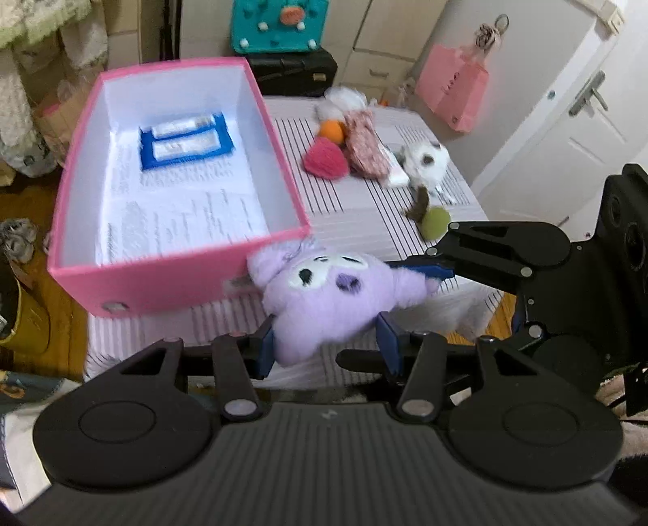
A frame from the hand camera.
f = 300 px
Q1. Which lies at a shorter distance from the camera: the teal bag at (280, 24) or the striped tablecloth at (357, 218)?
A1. The striped tablecloth

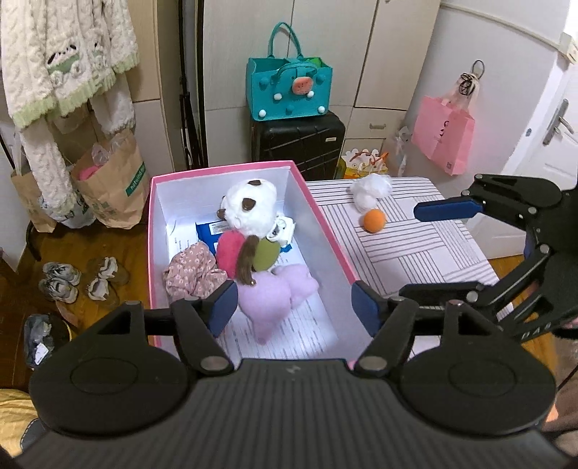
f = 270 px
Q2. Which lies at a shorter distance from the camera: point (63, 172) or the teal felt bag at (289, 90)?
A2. Point (63, 172)

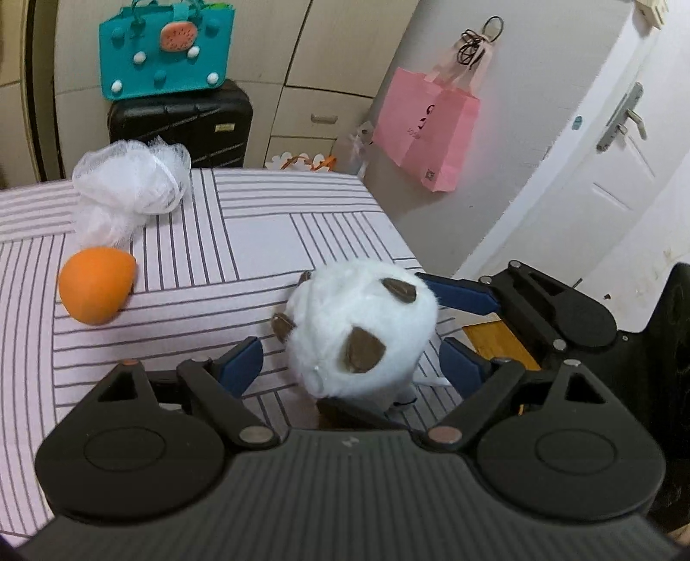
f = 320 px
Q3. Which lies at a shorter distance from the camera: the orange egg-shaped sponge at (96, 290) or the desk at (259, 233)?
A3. The orange egg-shaped sponge

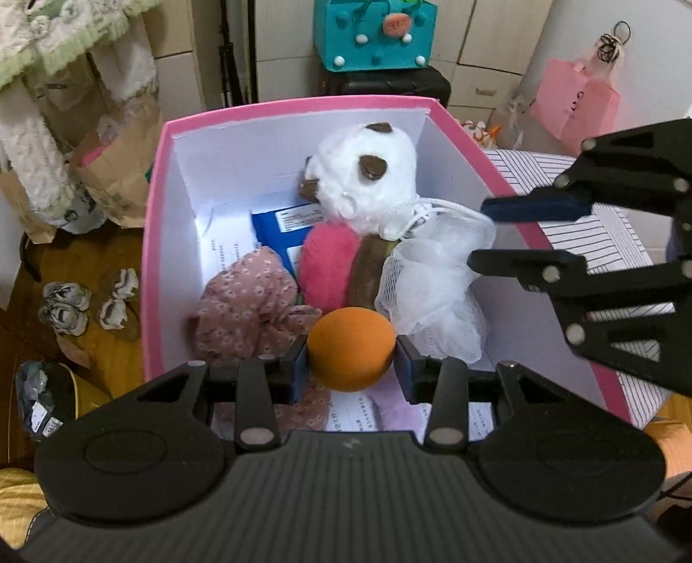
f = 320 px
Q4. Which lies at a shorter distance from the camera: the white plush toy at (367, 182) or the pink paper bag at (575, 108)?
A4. The white plush toy

